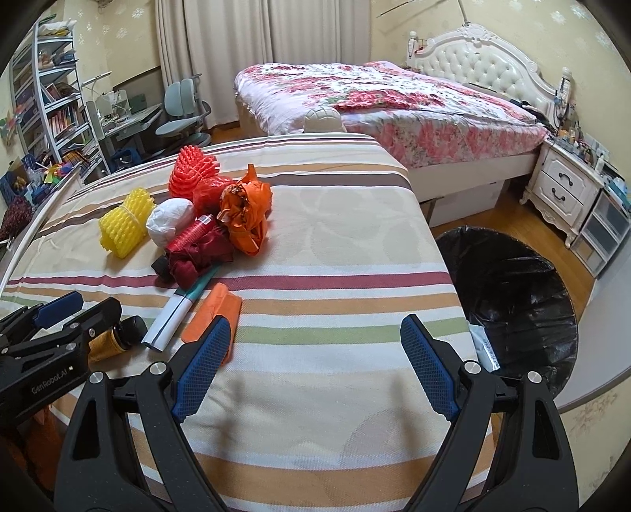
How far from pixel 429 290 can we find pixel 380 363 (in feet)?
0.220

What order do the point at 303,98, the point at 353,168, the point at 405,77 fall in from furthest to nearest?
the point at 405,77 > the point at 303,98 > the point at 353,168

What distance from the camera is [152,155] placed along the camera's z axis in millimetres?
2020

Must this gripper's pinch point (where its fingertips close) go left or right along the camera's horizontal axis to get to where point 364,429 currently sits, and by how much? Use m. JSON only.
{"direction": "right", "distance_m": 0.024}

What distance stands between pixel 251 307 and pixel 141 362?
0.304 ft

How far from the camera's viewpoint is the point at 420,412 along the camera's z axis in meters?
0.105

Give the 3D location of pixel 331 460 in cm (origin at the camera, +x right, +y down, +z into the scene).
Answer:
(0.8, 10.5, 9.0)

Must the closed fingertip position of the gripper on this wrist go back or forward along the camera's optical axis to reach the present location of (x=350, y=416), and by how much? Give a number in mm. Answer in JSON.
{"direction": "back", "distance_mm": 22}

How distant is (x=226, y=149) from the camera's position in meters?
0.366

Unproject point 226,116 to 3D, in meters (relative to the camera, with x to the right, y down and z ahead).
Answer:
(-1.019, -1.558, 2.294)

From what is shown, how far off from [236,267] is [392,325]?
0.395ft

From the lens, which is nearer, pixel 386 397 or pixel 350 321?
pixel 386 397

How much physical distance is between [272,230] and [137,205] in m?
0.148

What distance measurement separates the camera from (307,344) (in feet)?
0.451

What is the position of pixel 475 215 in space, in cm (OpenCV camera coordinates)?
(92.3, -22.8, 117.9)

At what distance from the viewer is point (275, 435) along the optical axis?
100 mm

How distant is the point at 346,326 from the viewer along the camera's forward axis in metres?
0.145

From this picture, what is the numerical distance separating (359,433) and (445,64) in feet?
9.047

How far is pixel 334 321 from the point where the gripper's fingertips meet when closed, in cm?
2.2

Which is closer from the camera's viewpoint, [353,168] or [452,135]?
[353,168]

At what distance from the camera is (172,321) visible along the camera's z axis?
136mm

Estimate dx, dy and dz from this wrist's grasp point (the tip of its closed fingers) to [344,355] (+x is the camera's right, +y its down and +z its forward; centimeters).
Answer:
(1.5, 2.2, 0.3)

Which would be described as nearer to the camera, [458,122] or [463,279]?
[463,279]

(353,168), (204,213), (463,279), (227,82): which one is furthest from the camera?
(227,82)

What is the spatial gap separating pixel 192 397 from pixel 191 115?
2.581 metres

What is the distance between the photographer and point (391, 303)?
15.5cm

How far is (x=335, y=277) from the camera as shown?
0.564ft
